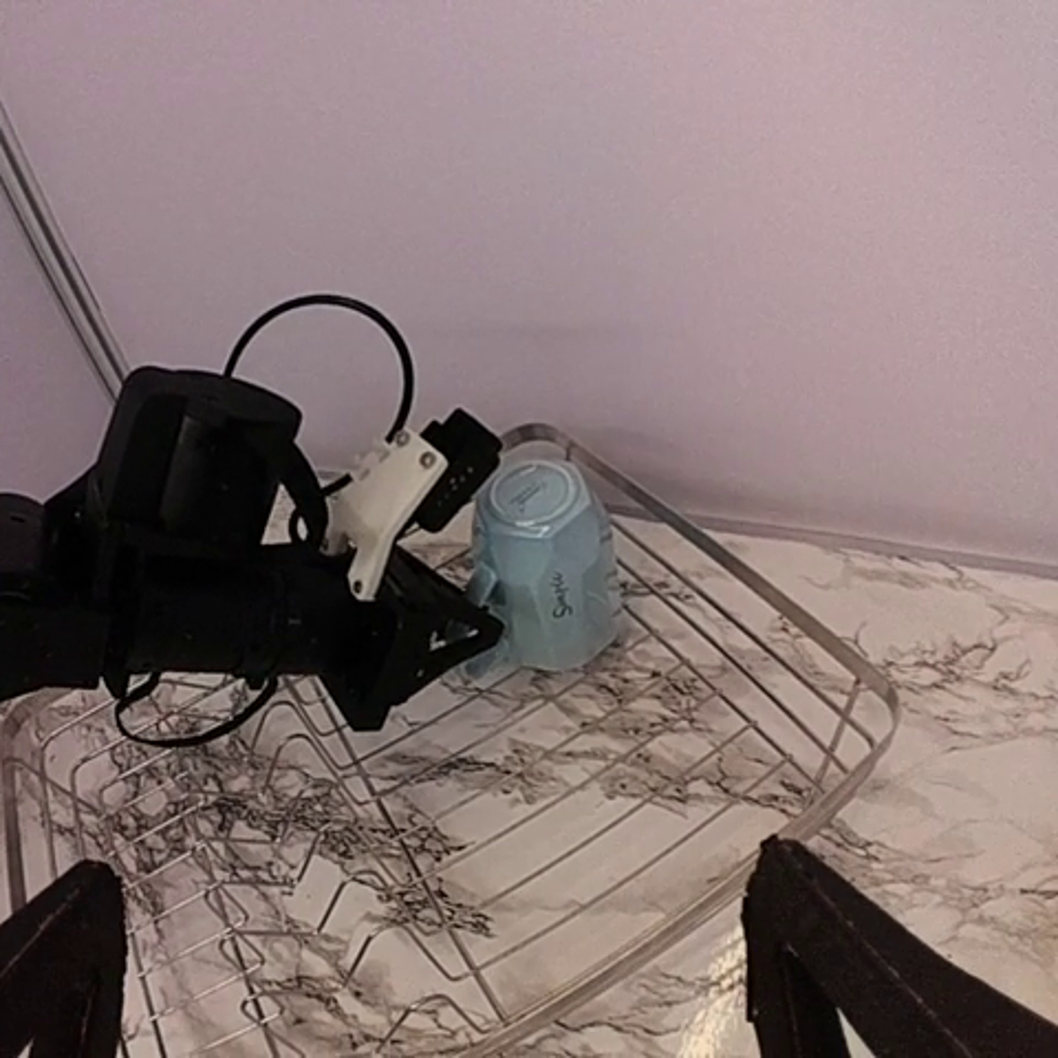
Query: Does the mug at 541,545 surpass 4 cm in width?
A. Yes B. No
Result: A
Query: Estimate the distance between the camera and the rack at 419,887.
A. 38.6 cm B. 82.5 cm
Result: A
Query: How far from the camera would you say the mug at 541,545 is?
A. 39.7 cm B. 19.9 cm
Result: A
